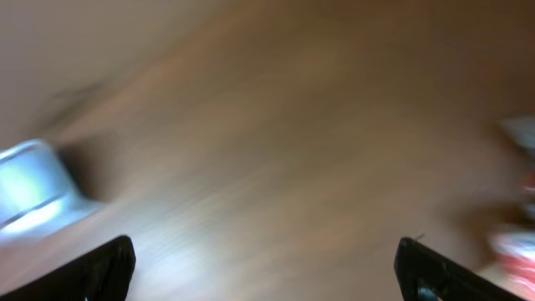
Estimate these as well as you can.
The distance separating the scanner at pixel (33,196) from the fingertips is 0.406 m.
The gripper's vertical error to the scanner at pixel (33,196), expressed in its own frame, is 0.135 m down.
